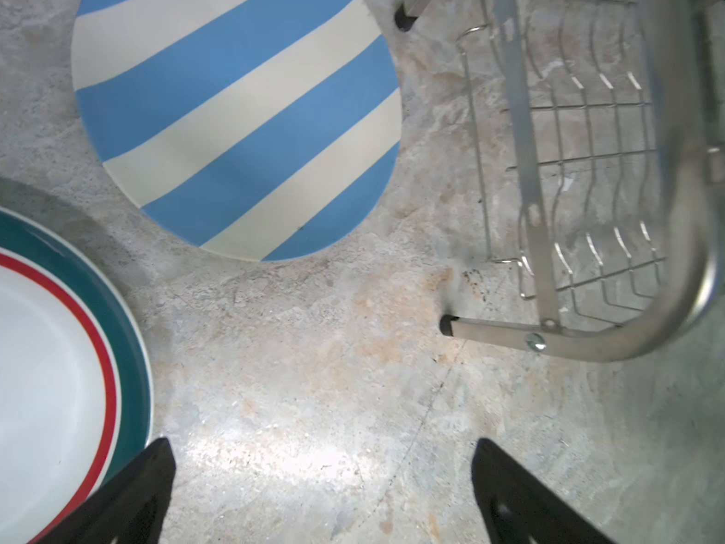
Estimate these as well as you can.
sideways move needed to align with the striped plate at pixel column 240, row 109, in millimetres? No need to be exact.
Just about 50 millimetres to the left.
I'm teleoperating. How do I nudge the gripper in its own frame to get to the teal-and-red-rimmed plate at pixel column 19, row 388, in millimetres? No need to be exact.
You'd move 161 millimetres to the left, 38 millimetres down and 64 millimetres forward.
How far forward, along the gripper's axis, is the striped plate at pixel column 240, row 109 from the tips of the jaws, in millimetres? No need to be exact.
Approx. 163 millimetres.
